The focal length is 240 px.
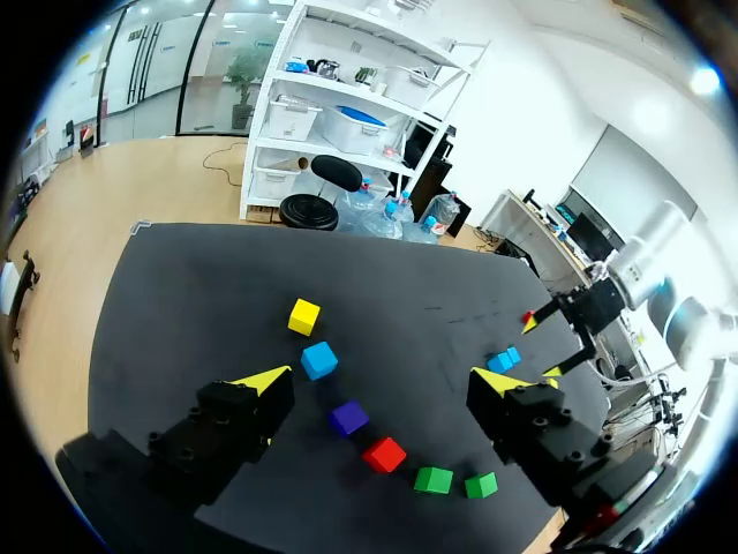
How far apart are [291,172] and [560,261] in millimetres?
3036

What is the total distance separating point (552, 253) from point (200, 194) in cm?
372.6

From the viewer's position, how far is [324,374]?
25.8 centimetres

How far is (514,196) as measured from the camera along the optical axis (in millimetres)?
2319

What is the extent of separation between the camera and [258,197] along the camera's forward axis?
1326 mm

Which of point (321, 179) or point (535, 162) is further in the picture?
point (535, 162)

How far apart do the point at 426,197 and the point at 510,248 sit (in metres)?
1.222

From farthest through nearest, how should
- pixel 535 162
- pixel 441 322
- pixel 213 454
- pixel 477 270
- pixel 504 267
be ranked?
pixel 535 162 > pixel 504 267 > pixel 477 270 > pixel 441 322 > pixel 213 454

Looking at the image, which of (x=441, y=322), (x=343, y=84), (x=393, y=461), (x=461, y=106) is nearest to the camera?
(x=393, y=461)

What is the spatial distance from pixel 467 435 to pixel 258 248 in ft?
1.382

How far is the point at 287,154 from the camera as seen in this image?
128.8 centimetres

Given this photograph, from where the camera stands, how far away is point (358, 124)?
3.696 ft

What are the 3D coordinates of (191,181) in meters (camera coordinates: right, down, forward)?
(-1.512, -0.808, 1.391)

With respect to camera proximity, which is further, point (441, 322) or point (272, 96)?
point (272, 96)

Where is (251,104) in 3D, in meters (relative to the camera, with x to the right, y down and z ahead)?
(-1.522, -2.113, 2.004)

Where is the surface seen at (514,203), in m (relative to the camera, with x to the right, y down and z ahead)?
(1.663, -0.969, 2.555)

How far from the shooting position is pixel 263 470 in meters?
0.163

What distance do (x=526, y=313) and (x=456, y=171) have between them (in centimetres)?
199.3

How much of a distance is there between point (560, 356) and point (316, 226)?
111.3 centimetres

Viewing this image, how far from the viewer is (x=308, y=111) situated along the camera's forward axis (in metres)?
1.023

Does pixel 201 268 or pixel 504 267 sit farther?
pixel 504 267

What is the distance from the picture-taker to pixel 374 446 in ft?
0.715

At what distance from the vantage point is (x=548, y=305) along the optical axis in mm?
362
